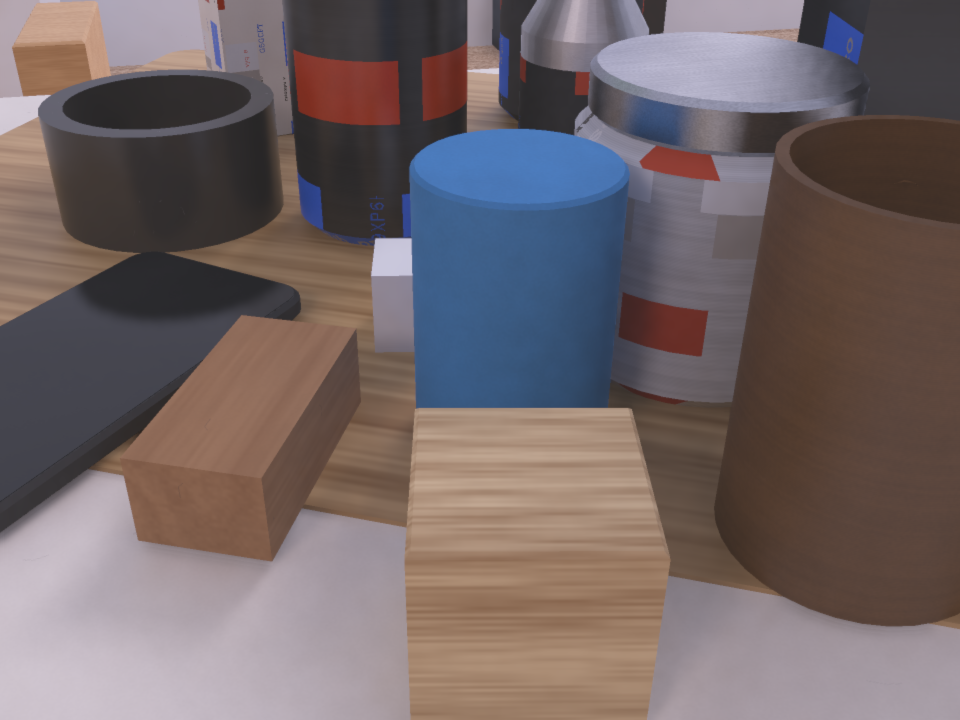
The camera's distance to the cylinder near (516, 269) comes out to two hundred forty-one millimetres.
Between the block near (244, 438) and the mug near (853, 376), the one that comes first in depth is the mug.
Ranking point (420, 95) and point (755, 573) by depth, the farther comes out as point (420, 95).
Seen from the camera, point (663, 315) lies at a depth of two hundred ninety-two millimetres.
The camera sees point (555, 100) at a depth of four hundred three millimetres.
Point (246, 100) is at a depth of four hundred thirty-seven millimetres.
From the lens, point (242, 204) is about four hundred ten millimetres away.
